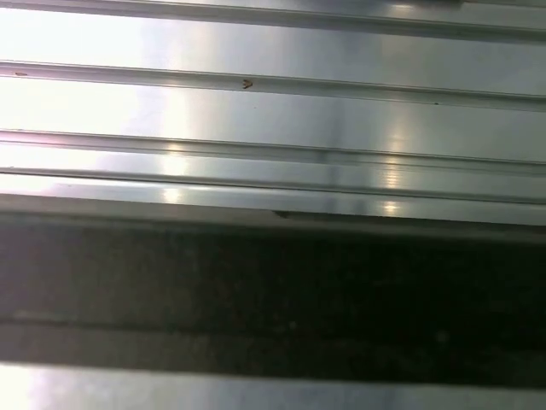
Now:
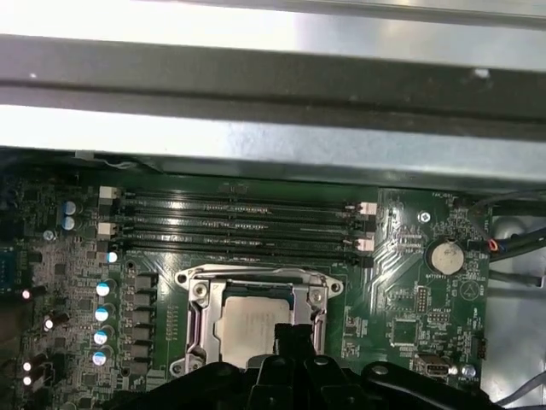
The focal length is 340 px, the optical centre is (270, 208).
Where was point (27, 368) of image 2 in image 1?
out of view
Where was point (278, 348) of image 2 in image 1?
out of view
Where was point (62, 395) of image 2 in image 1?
out of view
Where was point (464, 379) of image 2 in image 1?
out of view
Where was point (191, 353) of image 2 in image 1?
out of view
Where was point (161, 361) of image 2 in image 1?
out of view
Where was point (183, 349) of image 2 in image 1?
out of view
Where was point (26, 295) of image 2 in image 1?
out of view
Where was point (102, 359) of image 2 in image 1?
out of view
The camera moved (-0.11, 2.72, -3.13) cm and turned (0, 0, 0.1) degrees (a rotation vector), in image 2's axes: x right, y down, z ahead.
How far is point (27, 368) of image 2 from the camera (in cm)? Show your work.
Same point in image 1: out of view, so can't triangulate
Estimated depth: about 19.4 cm
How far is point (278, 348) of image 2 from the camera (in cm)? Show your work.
Same point in image 1: out of view, so can't triangulate
Estimated depth: about 13.2 cm
